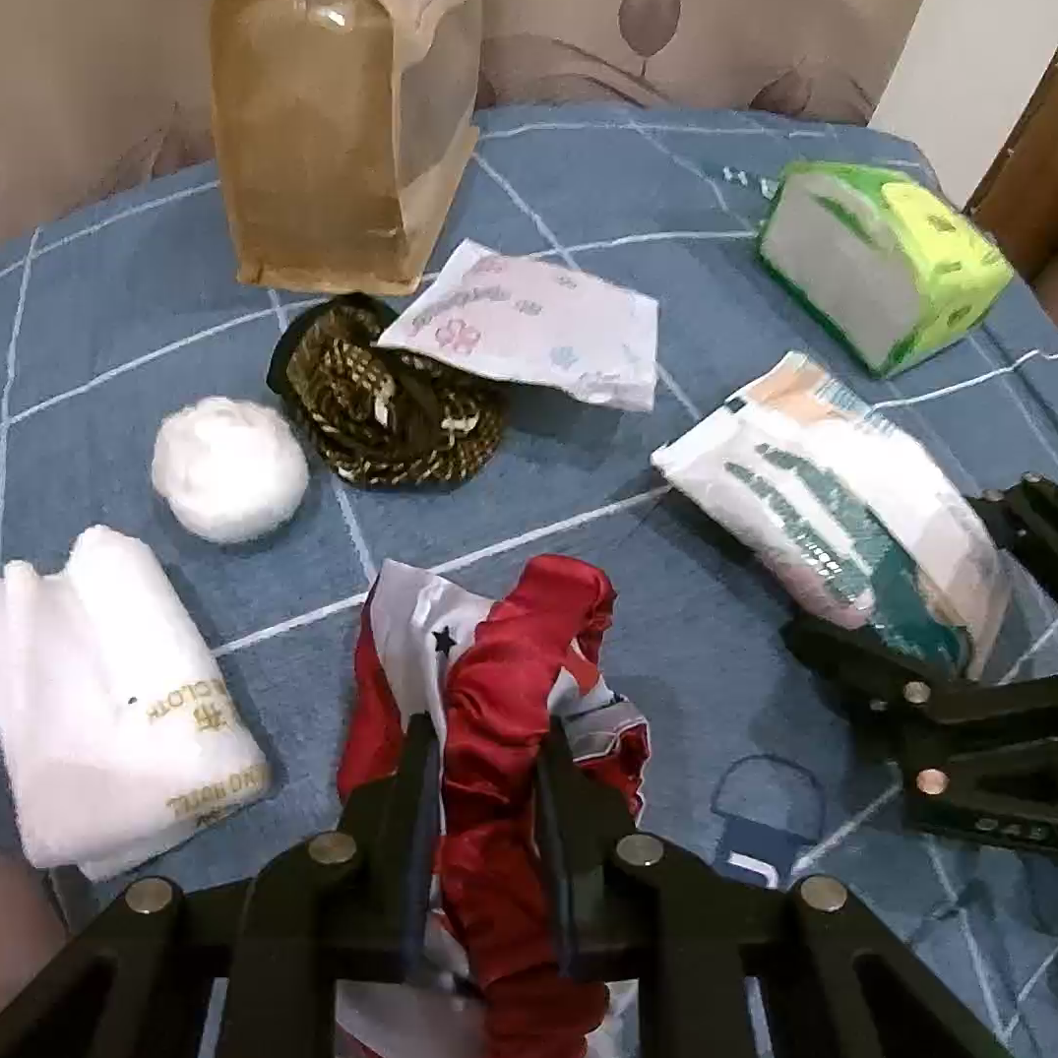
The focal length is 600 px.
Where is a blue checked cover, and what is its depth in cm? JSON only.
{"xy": [1, 363], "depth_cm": 19.6}
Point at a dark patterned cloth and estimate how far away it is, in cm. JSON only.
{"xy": [387, 422], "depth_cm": 17.6}
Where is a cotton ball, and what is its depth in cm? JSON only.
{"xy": [227, 472], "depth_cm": 15.0}
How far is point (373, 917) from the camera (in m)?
0.07
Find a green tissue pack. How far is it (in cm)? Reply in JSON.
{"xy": [877, 254], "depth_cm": 19.0}
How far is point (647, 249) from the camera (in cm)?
24.9
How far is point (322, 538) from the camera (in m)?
0.18
